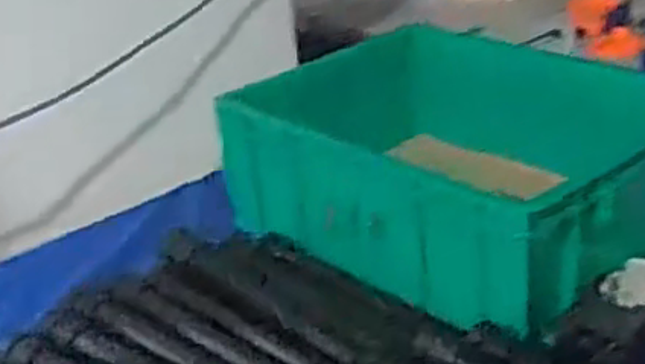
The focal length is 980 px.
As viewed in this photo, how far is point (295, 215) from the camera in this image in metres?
0.98

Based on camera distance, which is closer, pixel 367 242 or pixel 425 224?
pixel 425 224

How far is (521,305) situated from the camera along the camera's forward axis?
767mm

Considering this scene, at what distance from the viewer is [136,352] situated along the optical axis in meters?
0.78

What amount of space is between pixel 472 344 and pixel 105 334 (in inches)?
11.71

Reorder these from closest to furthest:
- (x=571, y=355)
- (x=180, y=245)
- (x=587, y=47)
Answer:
(x=571, y=355) < (x=180, y=245) < (x=587, y=47)

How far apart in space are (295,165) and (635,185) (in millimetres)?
316

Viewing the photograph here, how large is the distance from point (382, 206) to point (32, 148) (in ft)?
1.97

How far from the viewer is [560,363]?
76.9 centimetres

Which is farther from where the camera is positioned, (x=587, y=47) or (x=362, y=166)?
(x=587, y=47)

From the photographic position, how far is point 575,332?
768mm

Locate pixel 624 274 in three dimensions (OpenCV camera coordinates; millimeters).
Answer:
(266, 82, 845)

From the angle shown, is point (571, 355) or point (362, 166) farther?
point (362, 166)

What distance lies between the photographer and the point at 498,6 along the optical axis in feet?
5.80

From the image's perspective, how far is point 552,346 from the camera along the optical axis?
0.77m

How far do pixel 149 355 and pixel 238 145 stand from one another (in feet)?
0.98

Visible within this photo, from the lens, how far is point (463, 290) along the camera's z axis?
2.657 ft

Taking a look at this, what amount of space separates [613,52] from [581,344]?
71.7 cm

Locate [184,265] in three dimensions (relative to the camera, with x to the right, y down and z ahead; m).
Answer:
(-0.118, 0.072, 0.843)

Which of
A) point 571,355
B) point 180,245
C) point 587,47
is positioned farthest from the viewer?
point 587,47

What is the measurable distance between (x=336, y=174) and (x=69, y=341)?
27.4 centimetres

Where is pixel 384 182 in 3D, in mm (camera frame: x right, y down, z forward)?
(53, 0, 829)

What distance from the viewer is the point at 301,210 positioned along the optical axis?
38.33 inches
